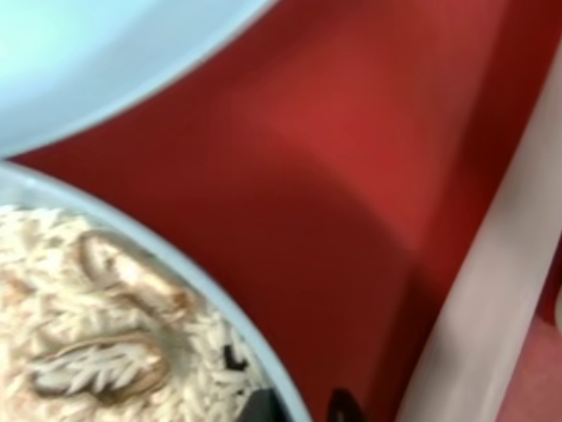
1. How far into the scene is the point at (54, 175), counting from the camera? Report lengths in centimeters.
The point at (54, 175) has a depth from the camera of 9.8 centimeters.
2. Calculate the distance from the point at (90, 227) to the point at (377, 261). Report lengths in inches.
The point at (90, 227) and the point at (377, 261) are 2.2 inches apart.
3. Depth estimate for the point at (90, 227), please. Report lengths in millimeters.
The point at (90, 227) appears at a camera distance of 96 millimeters.
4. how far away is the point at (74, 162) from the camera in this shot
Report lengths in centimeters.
The point at (74, 162) has a depth from the camera of 9.8 centimeters.
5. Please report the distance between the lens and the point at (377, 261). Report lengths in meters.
The point at (377, 261) is at a depth of 0.107 meters.
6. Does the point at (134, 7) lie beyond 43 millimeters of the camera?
yes
